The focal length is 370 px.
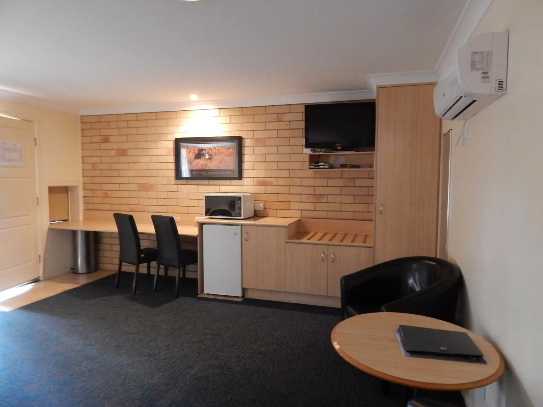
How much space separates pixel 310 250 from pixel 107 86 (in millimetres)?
2804

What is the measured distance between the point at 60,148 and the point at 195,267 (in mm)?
2482

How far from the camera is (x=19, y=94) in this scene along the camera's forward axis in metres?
4.39

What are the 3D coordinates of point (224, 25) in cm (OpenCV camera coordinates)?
(-31, -116, 239)

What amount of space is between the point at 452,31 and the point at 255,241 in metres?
2.64

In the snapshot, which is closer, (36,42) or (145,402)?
(145,402)

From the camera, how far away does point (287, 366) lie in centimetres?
272

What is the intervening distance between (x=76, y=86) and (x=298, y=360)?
11.8 feet

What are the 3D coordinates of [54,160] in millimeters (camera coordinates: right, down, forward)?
(-2933, -582, 4953)

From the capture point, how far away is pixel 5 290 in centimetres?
439

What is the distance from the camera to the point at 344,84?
3914mm

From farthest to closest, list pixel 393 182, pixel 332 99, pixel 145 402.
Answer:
pixel 332 99
pixel 393 182
pixel 145 402

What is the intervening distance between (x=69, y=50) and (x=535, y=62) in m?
3.05

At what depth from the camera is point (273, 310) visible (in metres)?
3.86

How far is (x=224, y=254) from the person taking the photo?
4.16 m

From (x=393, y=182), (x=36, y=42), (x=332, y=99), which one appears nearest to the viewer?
(x=36, y=42)

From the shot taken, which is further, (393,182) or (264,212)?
(264,212)

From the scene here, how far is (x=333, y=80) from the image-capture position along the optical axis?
3.76 m

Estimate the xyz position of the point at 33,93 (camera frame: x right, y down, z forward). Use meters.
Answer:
(-2.85, -1.31, 4.39)

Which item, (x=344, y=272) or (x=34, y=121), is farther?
(x=34, y=121)

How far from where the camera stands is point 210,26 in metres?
2.41

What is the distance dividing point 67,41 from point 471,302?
10.7 ft

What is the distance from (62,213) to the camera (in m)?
5.37
